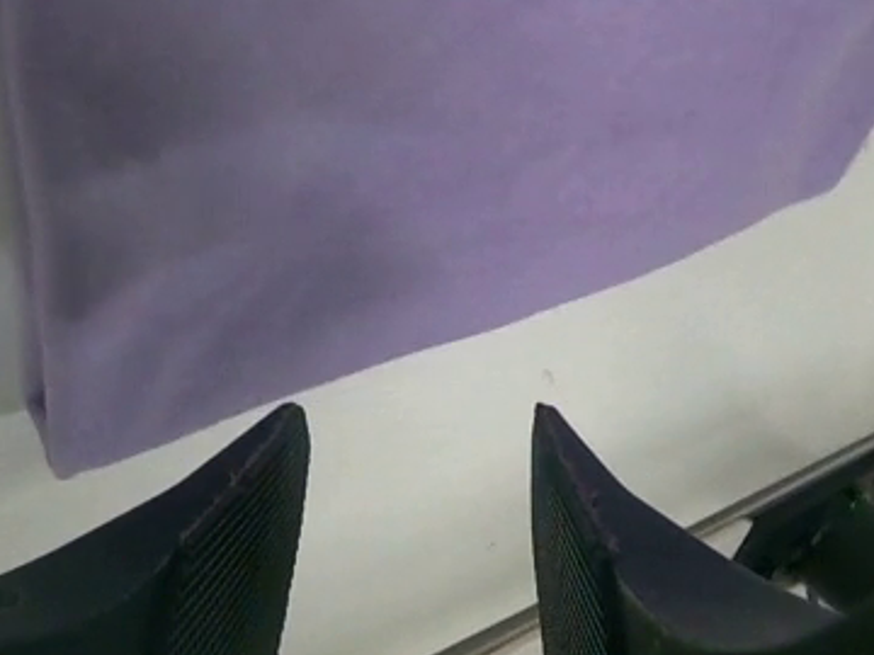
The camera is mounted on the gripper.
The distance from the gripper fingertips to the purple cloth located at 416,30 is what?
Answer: 7.4 cm
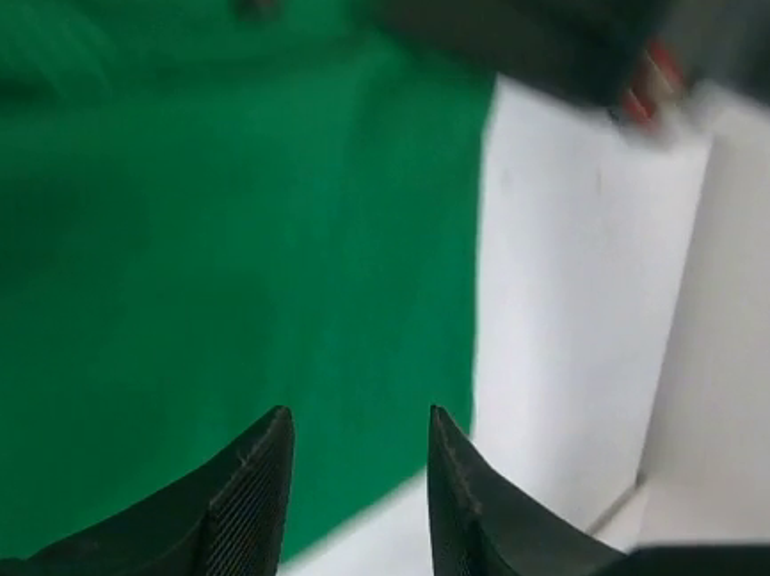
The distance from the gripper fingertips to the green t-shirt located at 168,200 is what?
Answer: 9.6 cm
